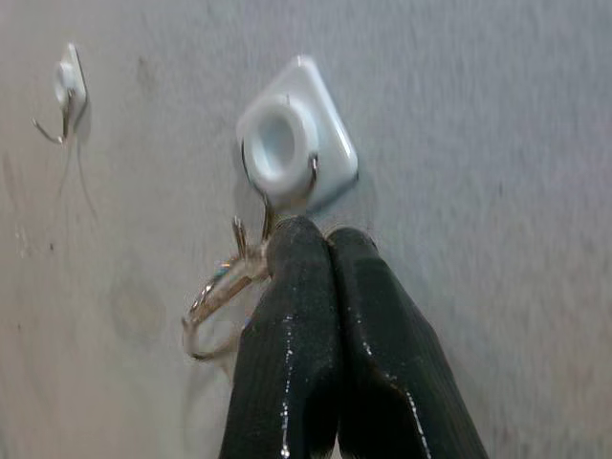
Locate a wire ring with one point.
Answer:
[221, 293]

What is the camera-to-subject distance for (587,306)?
0.255 feet

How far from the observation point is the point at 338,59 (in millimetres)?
116

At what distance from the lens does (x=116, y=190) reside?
26.2cm

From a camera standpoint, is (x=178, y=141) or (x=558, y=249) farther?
(x=178, y=141)

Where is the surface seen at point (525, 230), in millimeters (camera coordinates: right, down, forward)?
(49, 2, 85)

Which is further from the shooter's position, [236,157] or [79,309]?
[79,309]

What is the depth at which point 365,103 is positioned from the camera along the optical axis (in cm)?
11.1

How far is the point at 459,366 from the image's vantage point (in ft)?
0.322

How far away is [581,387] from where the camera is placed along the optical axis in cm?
7.9

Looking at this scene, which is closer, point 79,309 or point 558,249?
point 558,249

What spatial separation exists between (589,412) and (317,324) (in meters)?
0.063

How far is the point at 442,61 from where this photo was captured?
9.5cm

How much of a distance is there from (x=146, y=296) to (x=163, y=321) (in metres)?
0.026

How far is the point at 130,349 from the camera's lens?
0.911ft

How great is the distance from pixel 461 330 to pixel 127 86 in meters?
0.224

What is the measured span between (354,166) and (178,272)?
0.134 meters

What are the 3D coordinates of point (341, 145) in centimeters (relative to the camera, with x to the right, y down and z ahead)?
(1.1, -2.3, 11.2)
